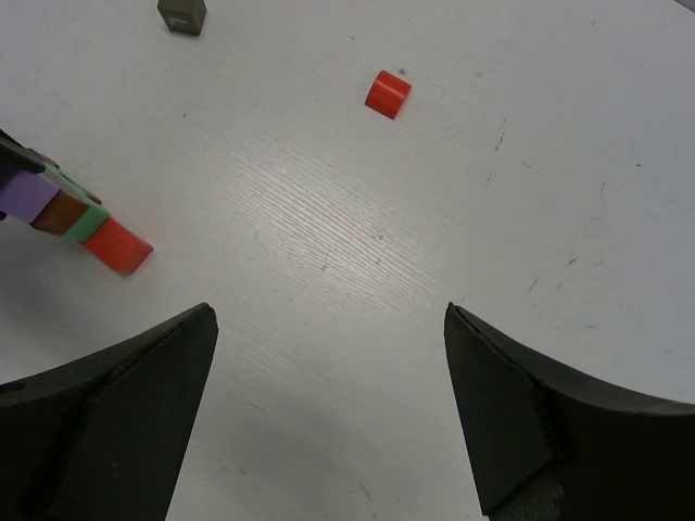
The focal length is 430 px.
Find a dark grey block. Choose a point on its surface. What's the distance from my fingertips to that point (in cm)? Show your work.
Where the fingertips would meet: pixel (329, 314), depth ≈ 14.9 cm
Dark grey block: pixel (185, 15), depth ≈ 36.1 cm
Forward = object depth - fingertip depth = 36.1 - 14.9 = 21.2 cm
Right of the fingertips ≈ -13.3 cm
Down from the fingertips ≈ -23.2 cm
Distance = sqrt(forward^2 + right^2 + down^2) = sqrt(21.2^2 + (-13.3)^2 + (-23.2)^2) = 34.1 cm
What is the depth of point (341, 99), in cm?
38.8
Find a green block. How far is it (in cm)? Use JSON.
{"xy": [95, 216], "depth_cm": 31.7}
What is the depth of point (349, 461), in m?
0.353
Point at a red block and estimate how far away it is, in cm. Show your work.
Position in the image: (119, 249)
Edges: (105, 263), (129, 231)
Span in the image = sqrt((129 - 105)^2 + (263 - 231)^2) = 40 px
Physical span ≈ 3.0 cm
Depth = focal length * physical span / span in the image = 430 * 3.0 / 40 = 32.2 cm
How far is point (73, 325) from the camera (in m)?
0.351
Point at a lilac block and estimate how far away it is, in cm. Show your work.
Position in the image: (27, 192)
Edges: (13, 216), (31, 174)
Span in the image = sqrt((31 - 13)^2 + (216 - 174)^2) = 46 px
Physical span ≈ 2.9 cm
Depth = focal length * physical span / span in the image = 430 * 2.9 / 46 = 27.1 cm
